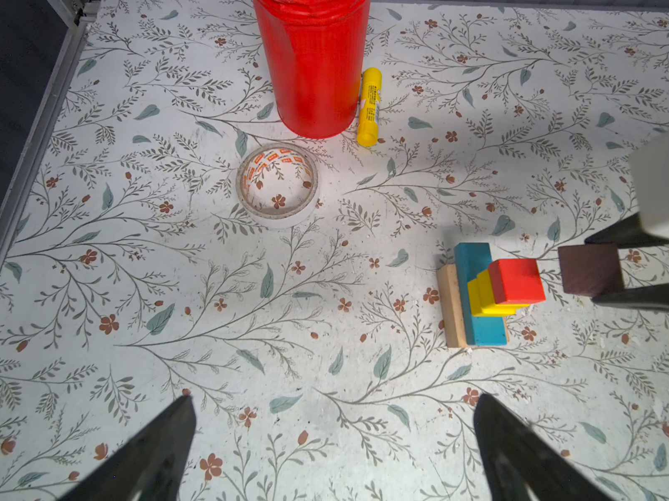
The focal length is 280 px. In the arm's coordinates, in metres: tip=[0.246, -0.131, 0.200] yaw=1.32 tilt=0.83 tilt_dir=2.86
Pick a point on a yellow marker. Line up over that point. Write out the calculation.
Yellow marker: pixel (371, 80)
Spot straight below the gripper: (326, 381)
Offset right in the image ≈ 0.058 m
Offset up in the image ≈ 0.330 m
Image right, in the arm's axes = (cos(yaw), sin(yaw)) = (cos(1.32), sin(1.32)) = (0.248, 0.969)
Image up, in the arm's axes = (-sin(yaw), cos(yaw)) = (-0.969, 0.248)
Move = offset right × image right + offset up × image up = 0.058 × (0.248, 0.969) + 0.330 × (-0.969, 0.248) = (-0.305, 0.138) m
Target = tip + move = (0.246, -0.131) + (-0.305, 0.138) = (-0.059, 0.007) m
Length of the move = √((-0.305)² + 0.138²) = 0.335 m
Lined up before moving (within 0.02 m)? 0.335 ≥ 0.02, so no
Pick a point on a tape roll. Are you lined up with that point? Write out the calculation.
Tape roll: pixel (276, 176)
Spot straight below the gripper: (326, 381)
Offset right in the image ≈ -0.059 m
Offset up in the image ≈ 0.214 m
Image right, in the arm's axes = (cos(yaw), sin(yaw)) = (cos(1.32), sin(1.32)) = (0.248, 0.969)
Image up, in the arm's axes = (-sin(yaw), cos(yaw)) = (-0.969, 0.248)
Move = offset right × image right + offset up × image up = -0.059 × (0.248, 0.969) + 0.214 × (-0.969, 0.248) = (-0.222, -0.004) m
Target = tip + move = (0.246, -0.131) + (-0.222, -0.004) = (0.024, -0.135) m
Length of the move = √((-0.222)² + (-0.004)²) = 0.222 m
Lined up (within 0.02 m)? 0.222 ≥ 0.02, so no
